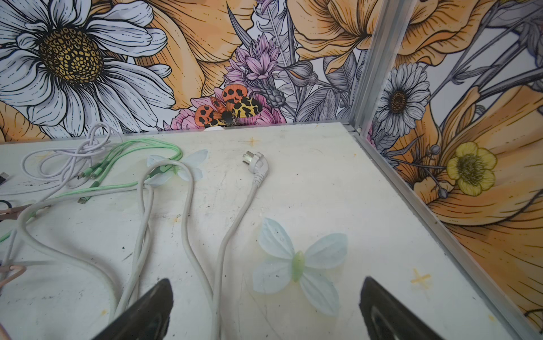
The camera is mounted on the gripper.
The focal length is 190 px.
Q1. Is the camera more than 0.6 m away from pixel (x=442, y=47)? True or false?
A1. False

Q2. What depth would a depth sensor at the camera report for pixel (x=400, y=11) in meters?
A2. 0.323 m

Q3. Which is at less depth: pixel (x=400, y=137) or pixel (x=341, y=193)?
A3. Pixel (x=341, y=193)

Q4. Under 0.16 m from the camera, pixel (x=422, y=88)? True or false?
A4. False

